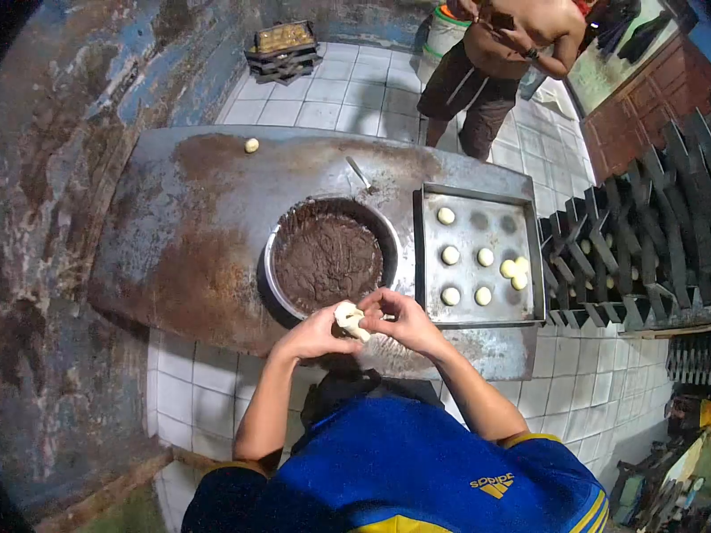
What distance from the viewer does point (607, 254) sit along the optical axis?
2.147ft

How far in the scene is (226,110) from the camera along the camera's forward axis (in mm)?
1744

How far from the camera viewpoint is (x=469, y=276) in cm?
83.2

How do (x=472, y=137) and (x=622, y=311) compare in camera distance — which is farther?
(x=472, y=137)

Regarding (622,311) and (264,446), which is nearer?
(264,446)

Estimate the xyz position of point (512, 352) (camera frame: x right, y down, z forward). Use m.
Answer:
(0.524, 0.289, 0.788)

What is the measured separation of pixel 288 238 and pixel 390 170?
1.369 ft

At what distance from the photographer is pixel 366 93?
6.329 feet

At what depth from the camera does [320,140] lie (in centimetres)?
94.7

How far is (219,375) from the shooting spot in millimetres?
1354

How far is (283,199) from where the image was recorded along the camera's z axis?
85.5cm

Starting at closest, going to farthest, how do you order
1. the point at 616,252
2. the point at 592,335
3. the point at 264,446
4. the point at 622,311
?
the point at 264,446, the point at 616,252, the point at 622,311, the point at 592,335

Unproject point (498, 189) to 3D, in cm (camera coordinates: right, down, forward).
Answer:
(52.4, -28.6, 89.5)

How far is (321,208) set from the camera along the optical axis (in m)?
0.785

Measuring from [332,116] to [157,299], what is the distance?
169.4cm

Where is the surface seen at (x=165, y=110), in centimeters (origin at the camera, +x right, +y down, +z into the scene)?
(-108.5, -87.5, 110.3)

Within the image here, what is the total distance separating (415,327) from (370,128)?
5.962 ft

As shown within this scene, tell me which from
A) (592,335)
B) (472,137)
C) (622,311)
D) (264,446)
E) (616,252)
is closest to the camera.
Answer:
(264,446)

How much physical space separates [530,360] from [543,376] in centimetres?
110.0

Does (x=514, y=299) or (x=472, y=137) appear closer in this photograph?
(x=514, y=299)

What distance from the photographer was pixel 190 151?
88.7 cm

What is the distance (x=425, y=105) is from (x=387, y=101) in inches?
35.11

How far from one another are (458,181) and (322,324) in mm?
735
